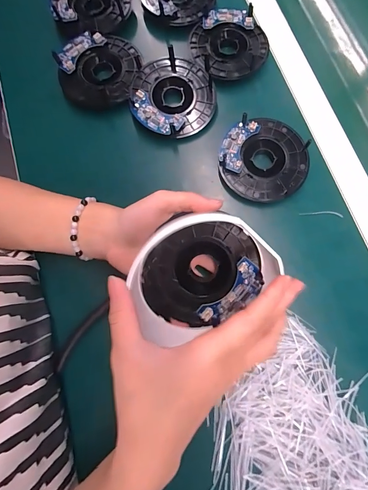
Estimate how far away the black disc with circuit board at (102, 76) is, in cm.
35.7
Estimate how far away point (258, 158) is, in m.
0.325
